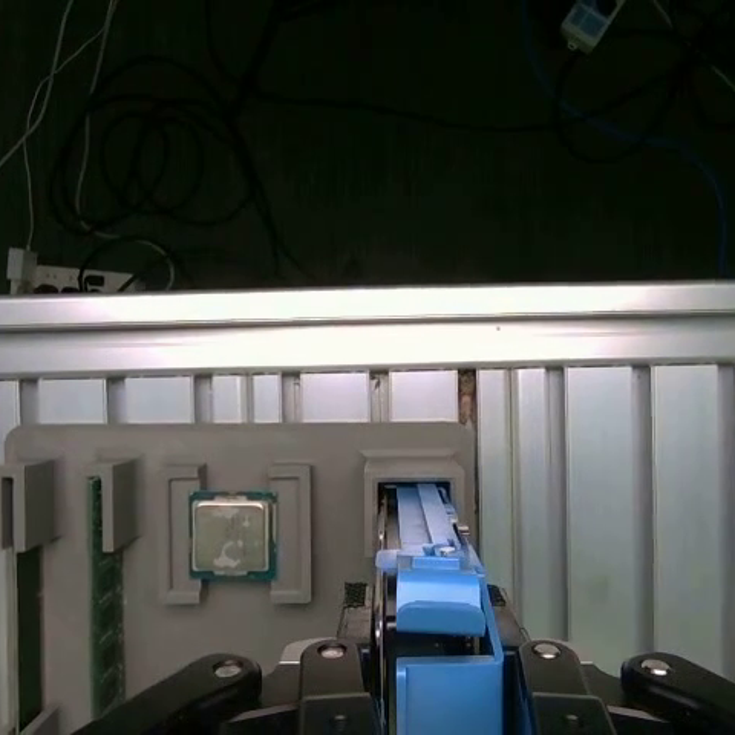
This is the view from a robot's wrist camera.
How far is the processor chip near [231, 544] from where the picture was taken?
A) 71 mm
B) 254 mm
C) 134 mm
B
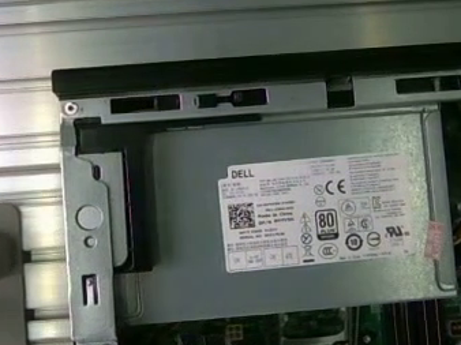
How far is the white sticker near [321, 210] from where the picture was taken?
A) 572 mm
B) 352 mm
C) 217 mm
C
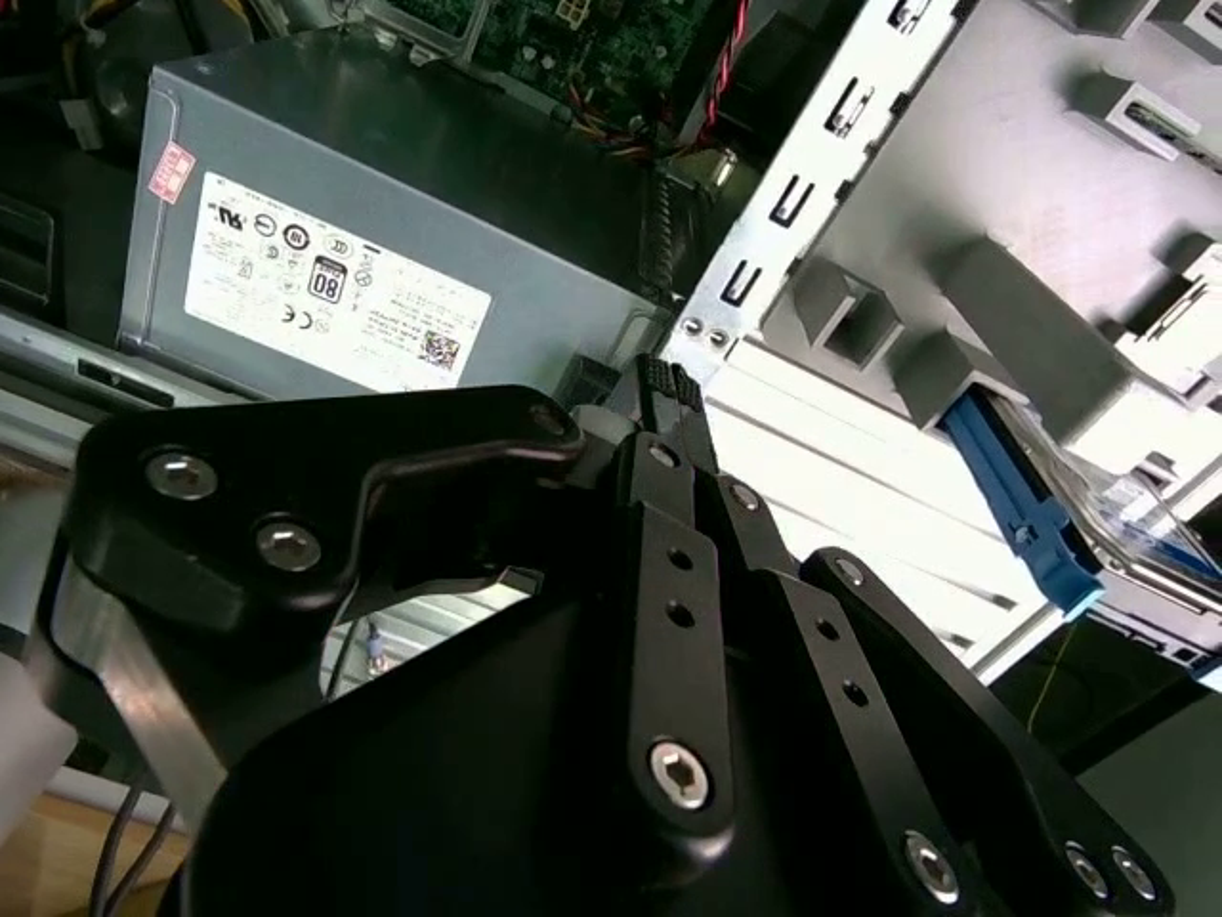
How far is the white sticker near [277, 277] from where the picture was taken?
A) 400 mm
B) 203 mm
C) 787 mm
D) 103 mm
B
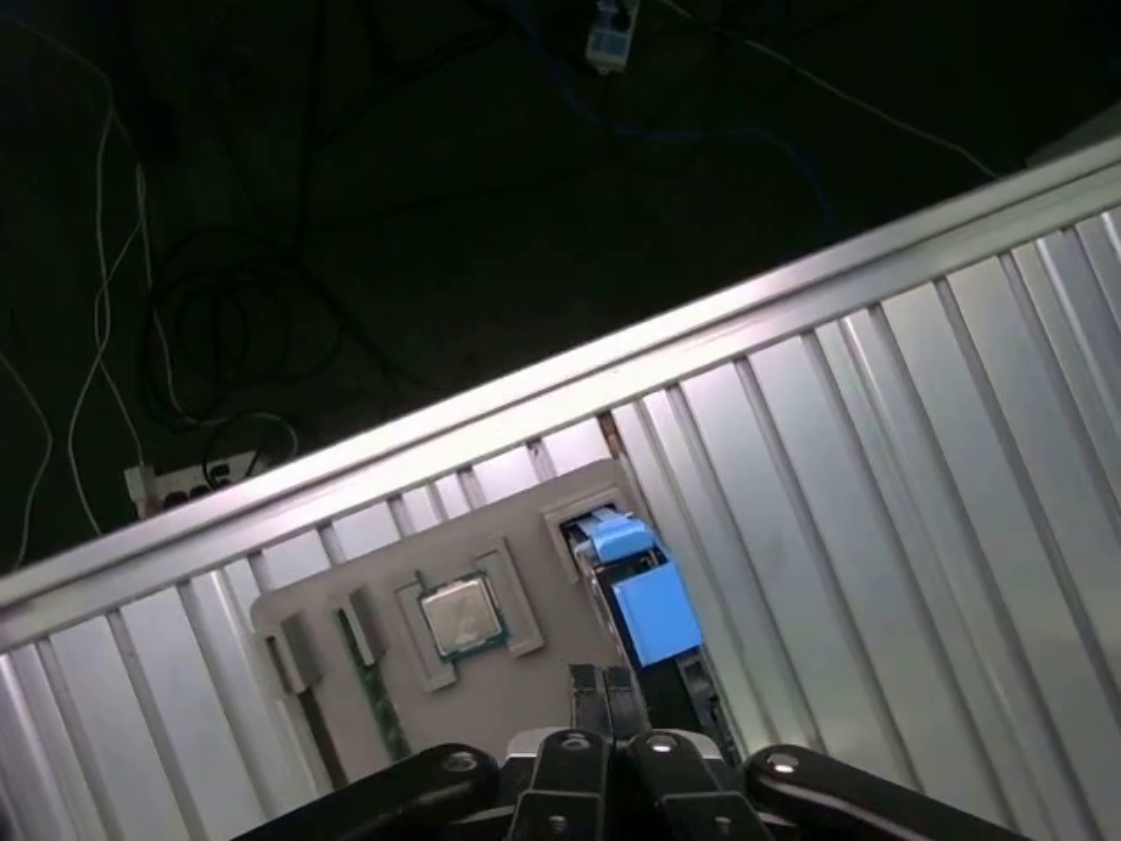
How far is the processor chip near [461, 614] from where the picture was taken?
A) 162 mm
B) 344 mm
B
